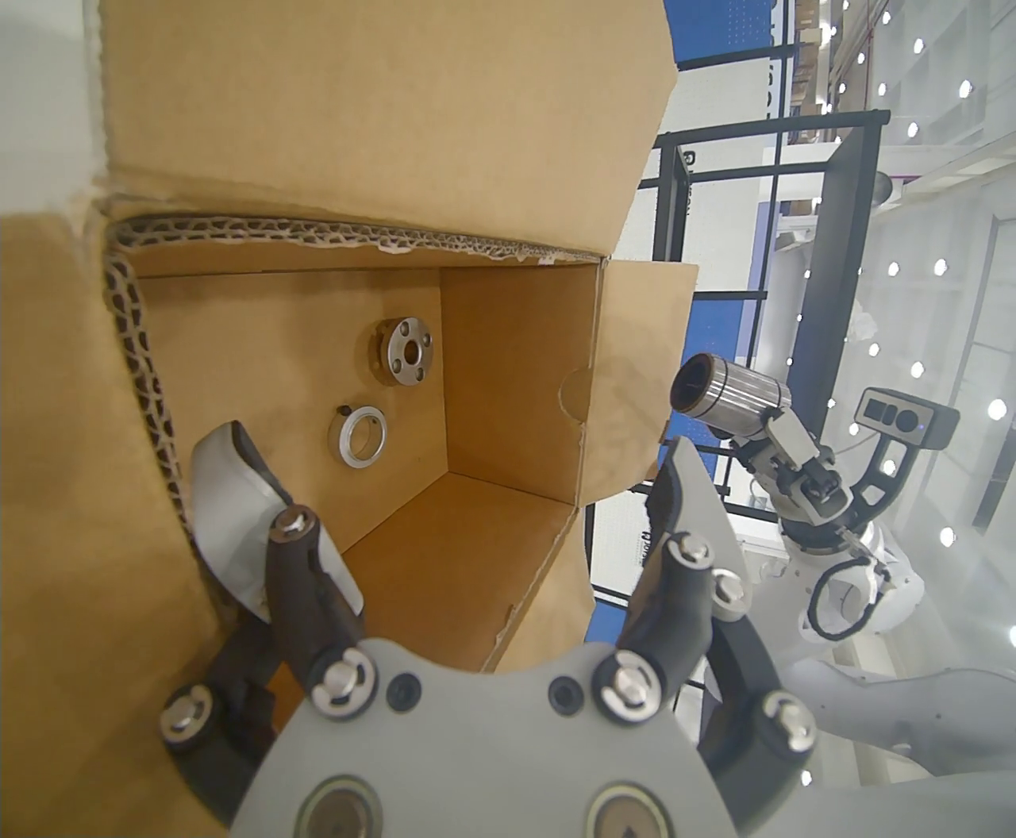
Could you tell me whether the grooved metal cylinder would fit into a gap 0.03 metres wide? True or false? false
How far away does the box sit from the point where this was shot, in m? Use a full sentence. Along the camera's viewing axis, the box is 0.065 metres out.
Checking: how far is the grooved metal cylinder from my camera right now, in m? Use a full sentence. The distance from the camera to the grooved metal cylinder is 0.278 metres.
